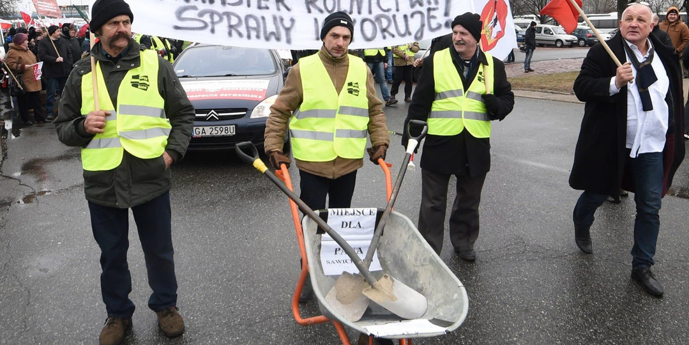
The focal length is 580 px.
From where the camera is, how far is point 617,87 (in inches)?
149

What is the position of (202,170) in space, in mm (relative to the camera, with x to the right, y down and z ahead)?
(-1790, -27, 7372)

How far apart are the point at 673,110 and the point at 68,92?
3.76 m

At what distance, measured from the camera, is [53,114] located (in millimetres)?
12523

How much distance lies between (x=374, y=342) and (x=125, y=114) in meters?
1.73

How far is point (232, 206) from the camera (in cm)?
585

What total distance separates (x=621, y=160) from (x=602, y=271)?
87 centimetres

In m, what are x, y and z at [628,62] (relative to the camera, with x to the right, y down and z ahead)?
(1.81, -0.70, 3.68)

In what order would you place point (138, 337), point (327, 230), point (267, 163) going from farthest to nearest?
1. point (267, 163)
2. point (138, 337)
3. point (327, 230)

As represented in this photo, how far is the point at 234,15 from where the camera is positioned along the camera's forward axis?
3920mm

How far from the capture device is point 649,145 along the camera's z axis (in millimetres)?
3849

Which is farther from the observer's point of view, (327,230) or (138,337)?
(138,337)

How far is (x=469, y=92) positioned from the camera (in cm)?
404

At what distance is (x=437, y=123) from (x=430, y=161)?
0.94 ft

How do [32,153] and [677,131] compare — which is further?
[32,153]

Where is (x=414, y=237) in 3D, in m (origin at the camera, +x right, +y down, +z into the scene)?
(0.34, 0.32, 2.82)

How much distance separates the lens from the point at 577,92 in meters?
4.13

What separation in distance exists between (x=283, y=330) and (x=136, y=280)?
4.35 ft

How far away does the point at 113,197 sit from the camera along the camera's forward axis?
3120 mm

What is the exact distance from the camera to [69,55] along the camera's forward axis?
12.3 m

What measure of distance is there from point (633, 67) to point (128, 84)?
3171mm

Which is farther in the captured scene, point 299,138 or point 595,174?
point 595,174

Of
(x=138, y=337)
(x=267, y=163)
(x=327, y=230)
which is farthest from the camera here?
(x=267, y=163)
